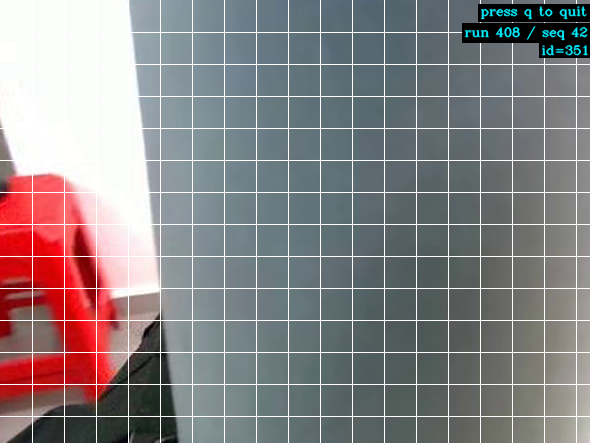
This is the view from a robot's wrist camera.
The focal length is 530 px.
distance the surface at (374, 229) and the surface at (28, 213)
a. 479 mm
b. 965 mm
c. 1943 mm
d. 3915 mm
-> b
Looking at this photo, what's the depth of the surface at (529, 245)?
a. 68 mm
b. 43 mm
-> b
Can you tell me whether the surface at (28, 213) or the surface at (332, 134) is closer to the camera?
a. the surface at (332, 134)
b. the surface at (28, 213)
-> a
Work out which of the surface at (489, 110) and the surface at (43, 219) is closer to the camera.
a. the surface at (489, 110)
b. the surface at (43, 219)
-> a
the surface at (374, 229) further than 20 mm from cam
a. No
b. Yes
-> b
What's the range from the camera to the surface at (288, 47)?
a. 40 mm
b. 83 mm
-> a
